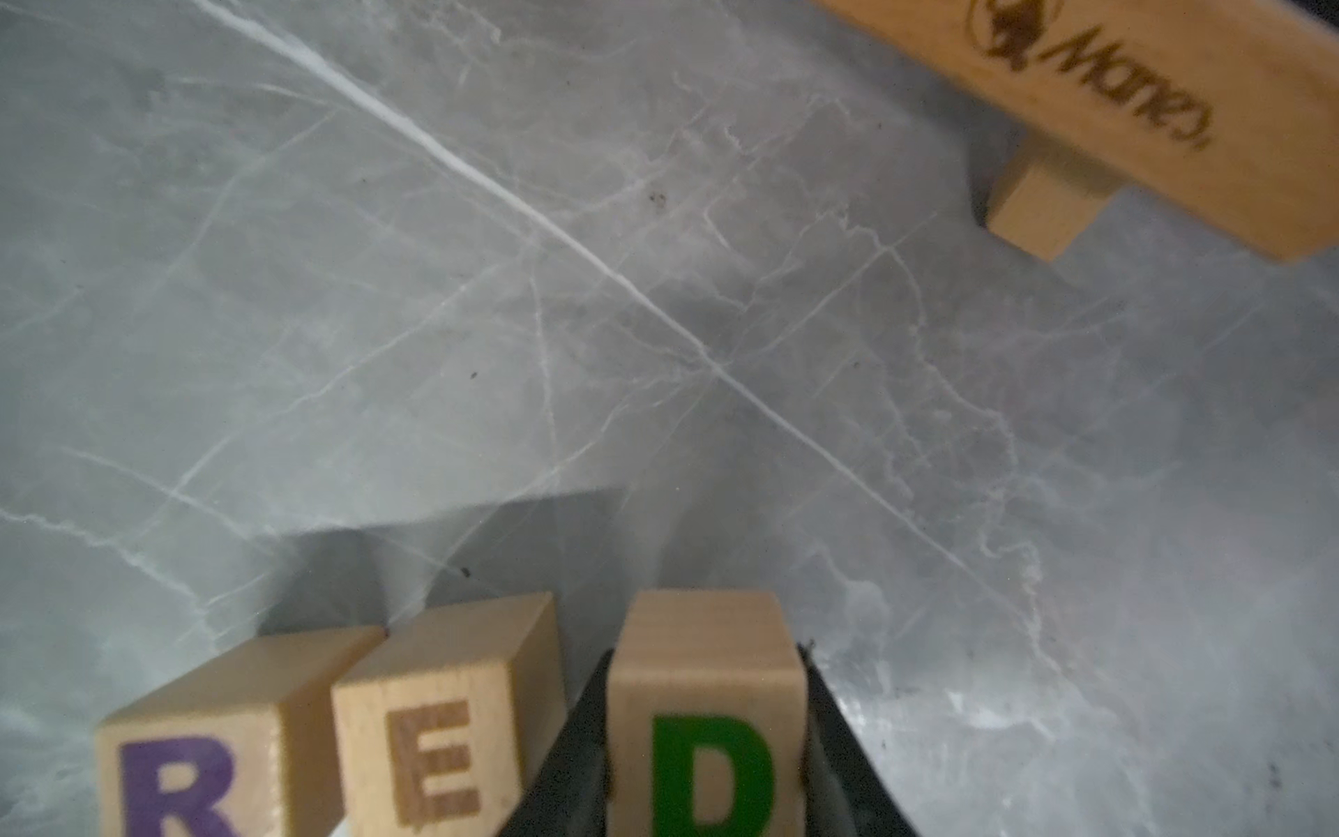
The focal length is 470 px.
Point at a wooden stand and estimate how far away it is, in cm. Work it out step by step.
Position in the image: (1053, 190)
Edges: (1004, 171), (1088, 224)
Span in the image = sqrt((1088 - 1004)^2 + (224 - 171)^2) = 99 px
True span ≈ 2.1 cm
Distance from the camera = focal length * true span / span in the image = 470 * 2.1 / 99 = 10.0 cm
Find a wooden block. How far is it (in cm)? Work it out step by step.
Position in the image: (708, 699)
Edges: (607, 713), (805, 713)
Span in the image = 805 - 607 = 198 px
True span ≈ 2.9 cm
Distance from the camera = focal length * true span / span in the image = 470 * 2.9 / 198 = 6.9 cm
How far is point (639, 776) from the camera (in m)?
0.07
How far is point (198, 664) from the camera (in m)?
0.10
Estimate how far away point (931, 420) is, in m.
0.11
